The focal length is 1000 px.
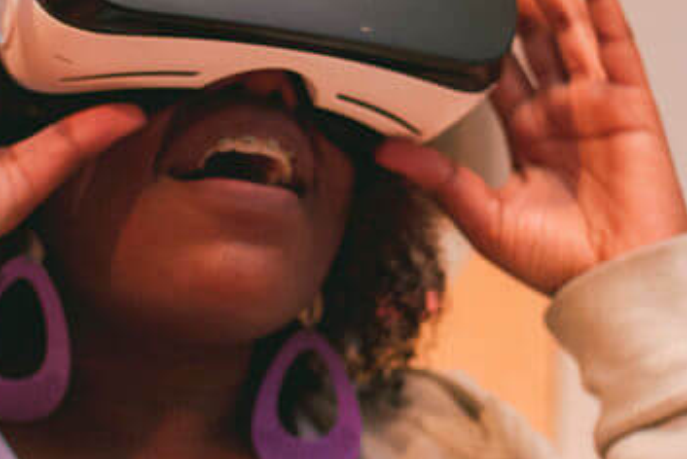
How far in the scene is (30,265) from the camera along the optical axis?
70 centimetres

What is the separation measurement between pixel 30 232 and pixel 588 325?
42cm

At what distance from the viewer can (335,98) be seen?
635 millimetres

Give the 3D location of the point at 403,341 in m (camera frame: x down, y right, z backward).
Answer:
(0.10, 0.05, -0.91)

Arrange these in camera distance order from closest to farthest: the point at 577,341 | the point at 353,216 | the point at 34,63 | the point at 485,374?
the point at 34,63 → the point at 577,341 → the point at 353,216 → the point at 485,374

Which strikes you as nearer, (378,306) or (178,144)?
(178,144)

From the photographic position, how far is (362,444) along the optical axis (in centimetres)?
80

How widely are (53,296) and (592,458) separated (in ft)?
2.51

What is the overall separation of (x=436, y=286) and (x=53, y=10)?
1.67 ft

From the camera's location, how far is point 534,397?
1.24m

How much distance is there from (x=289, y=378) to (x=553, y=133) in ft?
0.98

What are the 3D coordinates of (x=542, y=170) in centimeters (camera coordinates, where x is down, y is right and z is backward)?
(-5, 15, -79)

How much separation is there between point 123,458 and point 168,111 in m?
0.25

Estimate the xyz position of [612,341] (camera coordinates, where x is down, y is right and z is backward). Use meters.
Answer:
(0.07, 0.18, -0.68)

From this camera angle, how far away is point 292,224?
25.9 inches

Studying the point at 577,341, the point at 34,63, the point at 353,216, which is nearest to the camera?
the point at 34,63

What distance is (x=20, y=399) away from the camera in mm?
688

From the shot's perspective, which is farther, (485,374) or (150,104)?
(485,374)

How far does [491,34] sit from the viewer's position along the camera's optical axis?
2.00 feet

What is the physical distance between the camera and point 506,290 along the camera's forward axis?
4.11 feet

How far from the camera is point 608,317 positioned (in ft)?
2.25

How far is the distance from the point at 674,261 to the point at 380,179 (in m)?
0.27

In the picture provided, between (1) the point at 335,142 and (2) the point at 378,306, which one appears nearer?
(1) the point at 335,142
